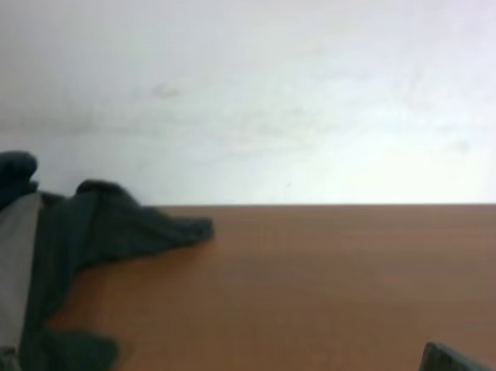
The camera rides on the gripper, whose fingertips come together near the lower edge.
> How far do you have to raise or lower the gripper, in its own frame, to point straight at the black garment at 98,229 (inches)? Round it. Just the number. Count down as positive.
5
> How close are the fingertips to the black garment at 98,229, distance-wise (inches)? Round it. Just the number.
15
